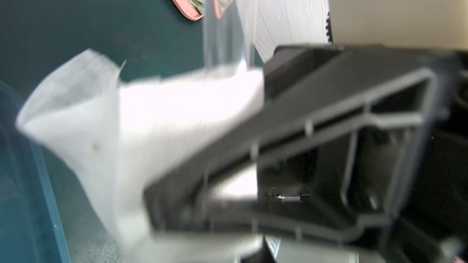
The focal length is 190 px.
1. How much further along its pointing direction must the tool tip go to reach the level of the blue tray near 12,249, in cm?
3.8 centimeters.
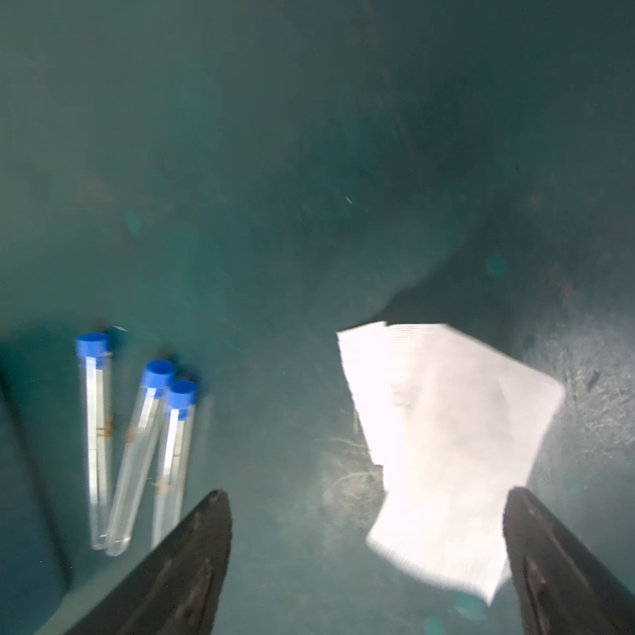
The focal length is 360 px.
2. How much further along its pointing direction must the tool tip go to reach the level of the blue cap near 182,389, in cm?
11.6 centimeters.
